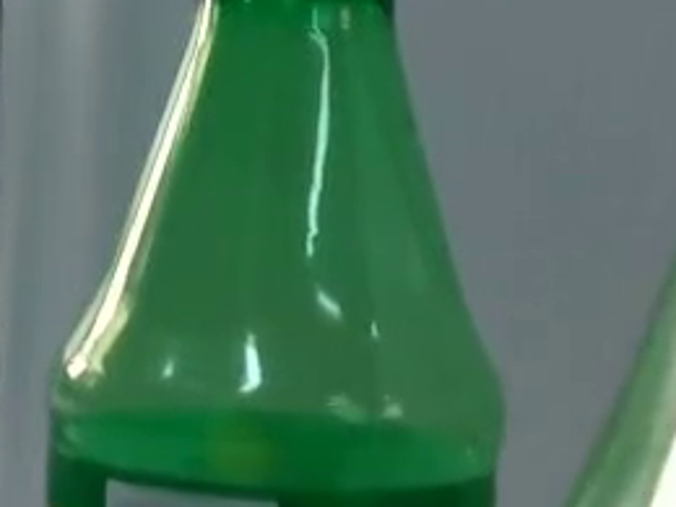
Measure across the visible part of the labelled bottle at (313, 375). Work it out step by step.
Actual span ≈ 6.0 cm
Edges: (64, 355), (499, 391)
Span in the image = √((499 - 64)² + (391 - 355)²) = 436 px
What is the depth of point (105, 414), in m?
0.207
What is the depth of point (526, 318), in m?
0.390
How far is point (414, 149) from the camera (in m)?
0.216
